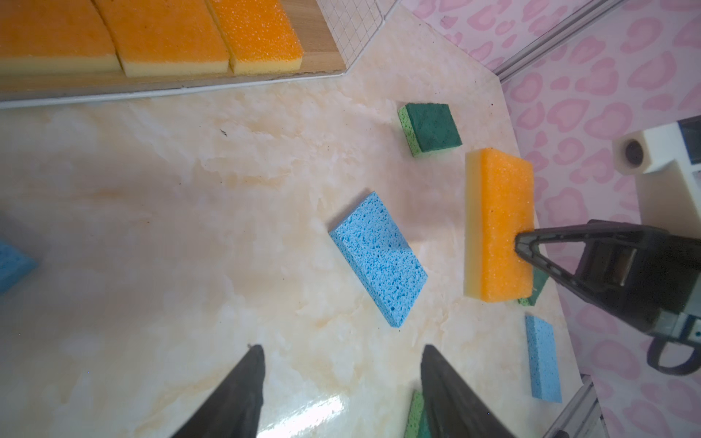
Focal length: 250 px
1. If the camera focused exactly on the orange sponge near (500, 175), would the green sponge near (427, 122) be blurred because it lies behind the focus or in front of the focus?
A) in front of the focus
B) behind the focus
B
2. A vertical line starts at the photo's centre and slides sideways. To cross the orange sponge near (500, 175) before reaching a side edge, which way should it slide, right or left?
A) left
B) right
B
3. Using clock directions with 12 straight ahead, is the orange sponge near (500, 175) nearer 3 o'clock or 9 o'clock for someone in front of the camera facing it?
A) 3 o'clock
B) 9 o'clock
B
